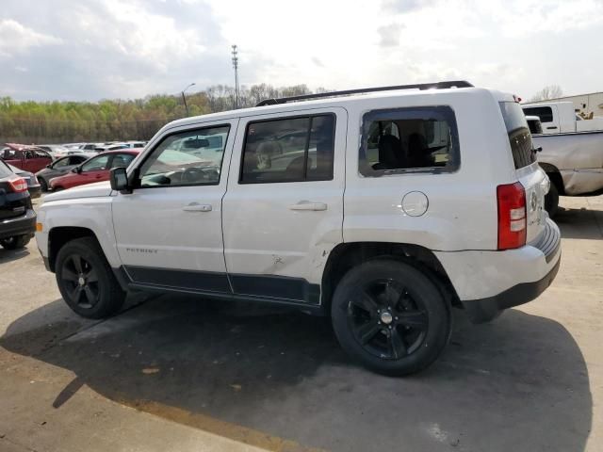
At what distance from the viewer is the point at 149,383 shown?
11.5 feet

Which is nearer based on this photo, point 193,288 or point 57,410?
point 57,410

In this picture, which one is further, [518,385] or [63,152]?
[63,152]

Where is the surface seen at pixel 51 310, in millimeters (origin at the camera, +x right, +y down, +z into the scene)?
(-2700, 910, 5164)

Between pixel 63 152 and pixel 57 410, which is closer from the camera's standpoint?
pixel 57 410

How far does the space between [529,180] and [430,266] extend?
33.9 inches

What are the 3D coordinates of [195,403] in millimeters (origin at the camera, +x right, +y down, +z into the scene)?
(-710, 1190, 3205)

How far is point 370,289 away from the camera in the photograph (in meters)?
3.37

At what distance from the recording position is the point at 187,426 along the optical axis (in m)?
2.96

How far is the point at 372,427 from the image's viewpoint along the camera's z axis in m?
2.83

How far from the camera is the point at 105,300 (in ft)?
15.3

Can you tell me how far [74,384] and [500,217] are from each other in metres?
3.19

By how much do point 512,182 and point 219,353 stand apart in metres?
2.55

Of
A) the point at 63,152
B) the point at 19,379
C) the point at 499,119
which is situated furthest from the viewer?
the point at 63,152

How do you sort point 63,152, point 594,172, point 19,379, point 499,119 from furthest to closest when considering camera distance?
point 63,152 > point 594,172 > point 19,379 > point 499,119

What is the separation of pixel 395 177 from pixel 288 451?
1.78 metres

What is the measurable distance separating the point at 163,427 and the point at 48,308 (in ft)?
9.84

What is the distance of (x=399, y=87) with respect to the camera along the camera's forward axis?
374 cm

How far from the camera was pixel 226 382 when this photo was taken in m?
3.44

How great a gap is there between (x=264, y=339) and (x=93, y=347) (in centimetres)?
148

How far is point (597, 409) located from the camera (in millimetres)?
2861

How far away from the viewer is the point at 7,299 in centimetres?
557

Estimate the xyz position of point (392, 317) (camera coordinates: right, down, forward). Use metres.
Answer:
(0.63, 0.63, 3.29)
